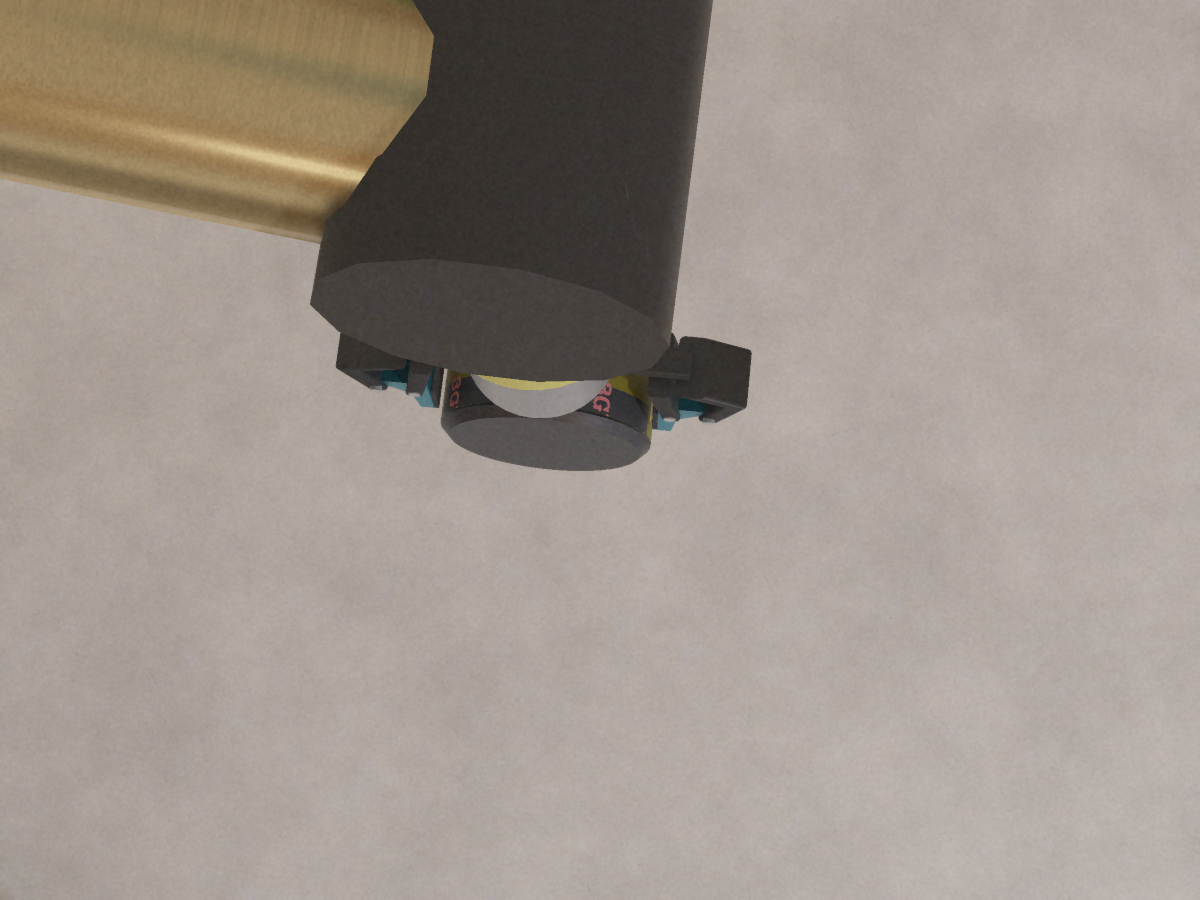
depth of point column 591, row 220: 55.0 centimeters
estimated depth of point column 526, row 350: 60.5 centimeters
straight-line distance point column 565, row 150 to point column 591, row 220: 2.0 centimeters
